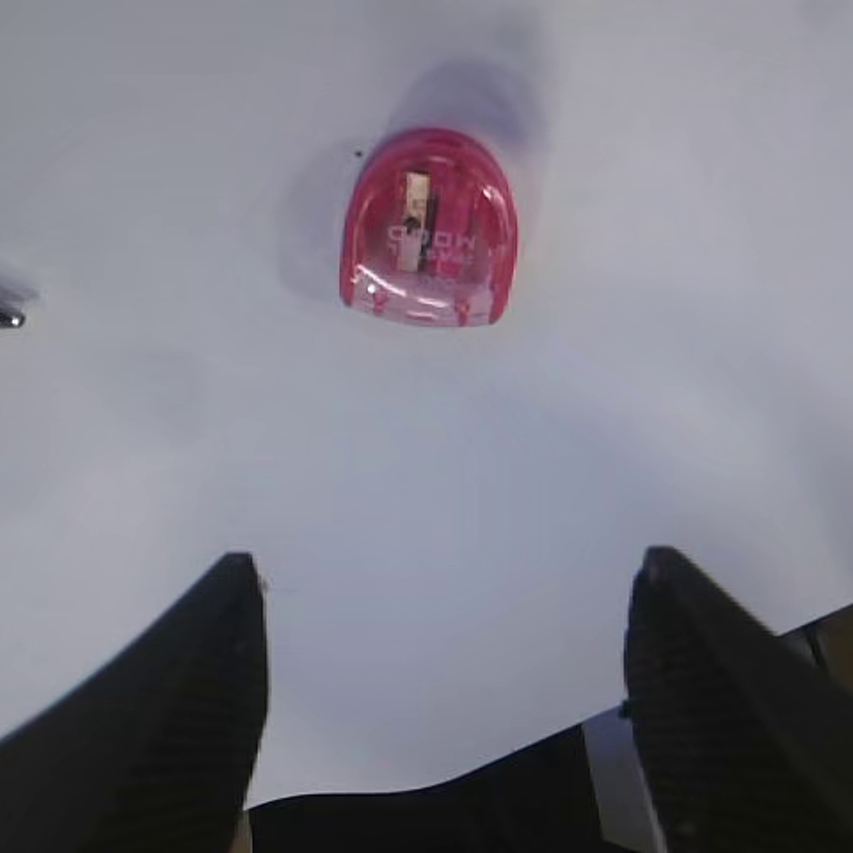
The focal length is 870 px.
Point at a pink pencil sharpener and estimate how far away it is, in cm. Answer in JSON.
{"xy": [432, 217], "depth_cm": 17.7}
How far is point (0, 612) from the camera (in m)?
0.246
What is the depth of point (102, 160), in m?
0.186
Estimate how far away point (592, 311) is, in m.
0.204
